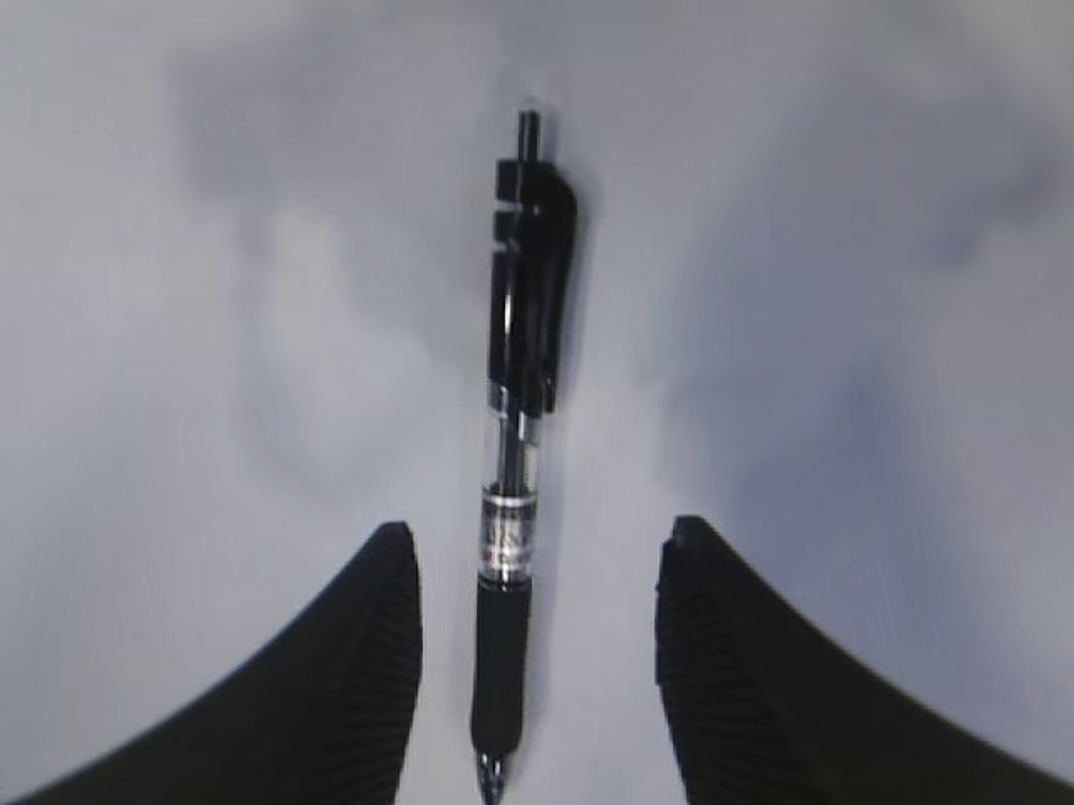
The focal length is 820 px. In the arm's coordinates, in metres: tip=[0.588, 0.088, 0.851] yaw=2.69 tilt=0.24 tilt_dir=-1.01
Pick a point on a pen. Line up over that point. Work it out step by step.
Pen: at (517, 505)
Where the gripper would land: (581, 412)
Offset right in the picture ~ -0.012 m
Offset up in the picture ~ -0.017 m
Picture right, in the arm's axes = (cos(yaw), sin(yaw)) = (cos(2.69), sin(2.69)) = (-0.900, 0.436)
Picture up, in the arm's axes = (-sin(yaw), cos(yaw)) = (-0.436, -0.900)
Move = offset right * picture right + offset up * picture up = -0.012 * (-0.900, 0.436) + (-0.017) * (-0.436, -0.900) = (0.018, 0.010) m
Goal = tip + move = (0.588, 0.088) + (0.018, 0.010) = (0.606, 0.098) m
Distance to move = sqrt(0.018**2 + 0.010**2) = 0.021 m
Already lined up (within 0.02 m)? 0.021 >= 0.02, so no
